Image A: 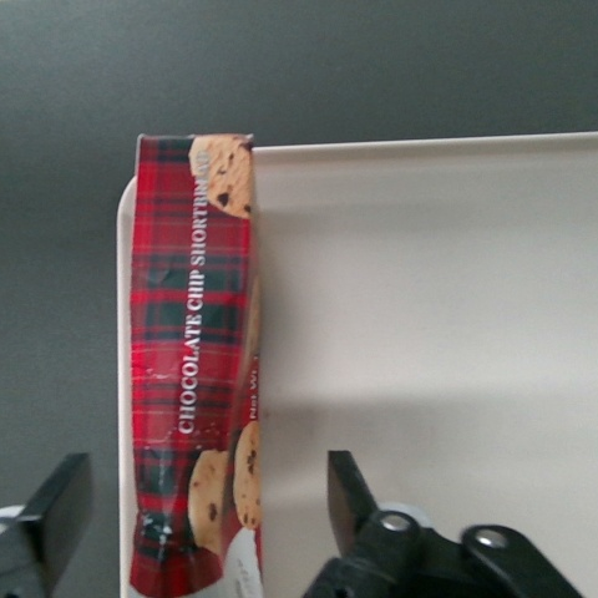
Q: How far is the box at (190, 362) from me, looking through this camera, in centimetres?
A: 15.3
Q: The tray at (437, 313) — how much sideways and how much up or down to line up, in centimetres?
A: right by 10.8, up by 3.6
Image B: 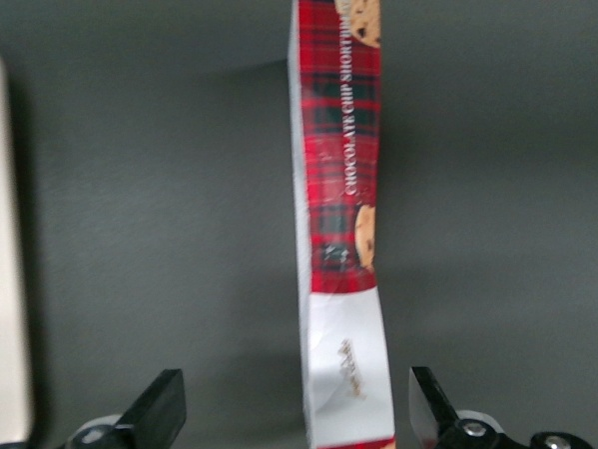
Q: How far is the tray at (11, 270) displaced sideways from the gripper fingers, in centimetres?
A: left by 17.1
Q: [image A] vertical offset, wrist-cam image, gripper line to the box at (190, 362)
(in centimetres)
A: up by 3.6
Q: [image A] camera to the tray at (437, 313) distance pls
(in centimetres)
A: 23.4
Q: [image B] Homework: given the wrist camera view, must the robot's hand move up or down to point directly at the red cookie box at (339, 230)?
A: up
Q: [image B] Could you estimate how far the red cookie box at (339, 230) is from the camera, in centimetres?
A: 18.2
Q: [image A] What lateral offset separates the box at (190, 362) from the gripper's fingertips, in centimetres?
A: left by 0.4
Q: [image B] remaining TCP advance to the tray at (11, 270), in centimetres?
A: 7.0
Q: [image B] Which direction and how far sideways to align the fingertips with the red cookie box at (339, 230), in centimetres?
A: right by 2.1
